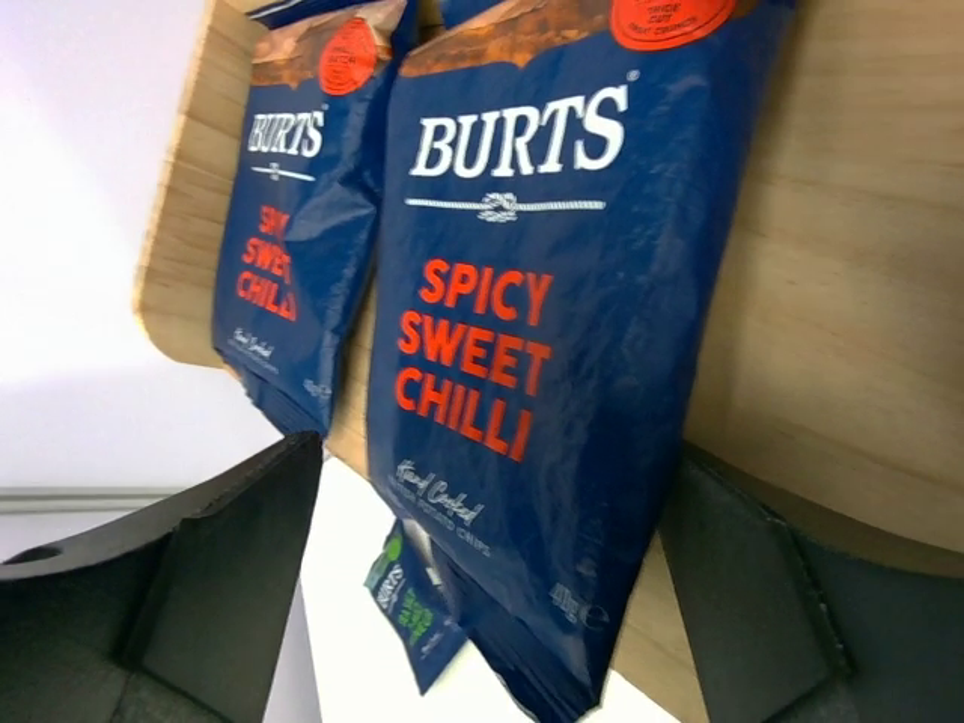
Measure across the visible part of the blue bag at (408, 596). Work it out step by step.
Physical span ≈ 17.5 cm
Edge pixels: (384, 548), (444, 668)
Span in the image = √((444 − 384)² + (668 − 548)²) = 134 px
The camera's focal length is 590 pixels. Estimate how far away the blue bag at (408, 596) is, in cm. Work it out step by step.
Depth = focal length × physical span / span in the image = 590 × 17.5 / 134 = 77.1 cm
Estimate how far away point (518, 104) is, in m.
0.15
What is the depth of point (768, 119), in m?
0.14
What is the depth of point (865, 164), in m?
0.13
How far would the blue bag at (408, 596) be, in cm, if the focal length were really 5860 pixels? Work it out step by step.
Depth = focal length × physical span / span in the image = 5860 × 17.5 / 134 = 765.3 cm
